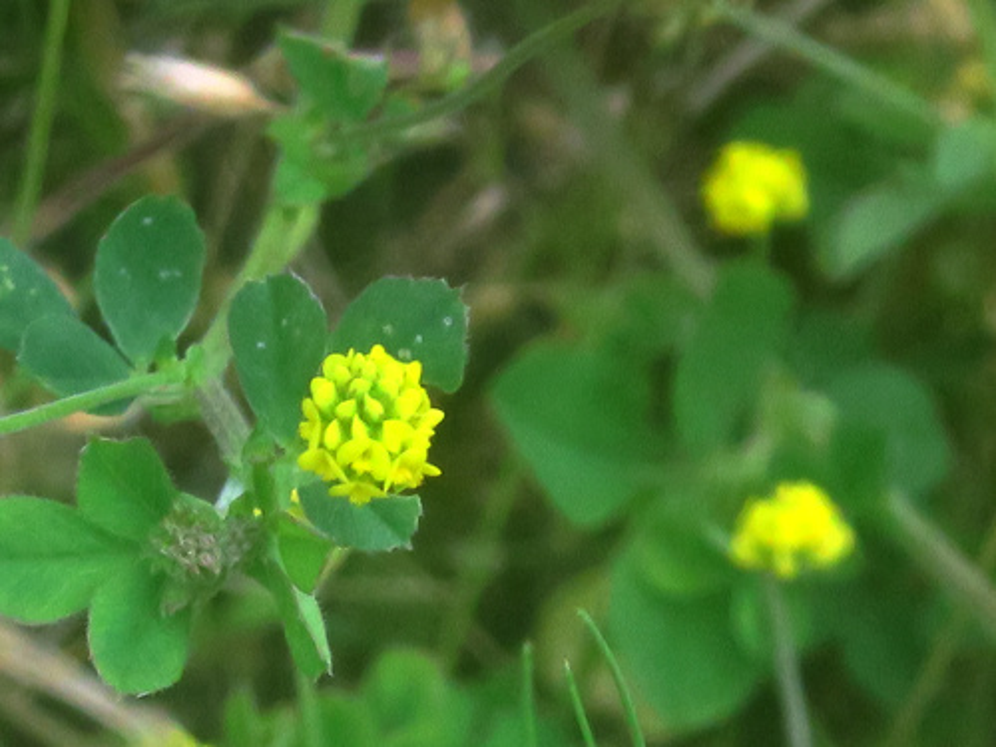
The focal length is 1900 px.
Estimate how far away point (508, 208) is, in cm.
10.4
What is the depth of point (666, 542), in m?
0.093
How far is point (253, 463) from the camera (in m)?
0.066
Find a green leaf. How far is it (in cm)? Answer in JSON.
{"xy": [730, 353], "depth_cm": 9.7}
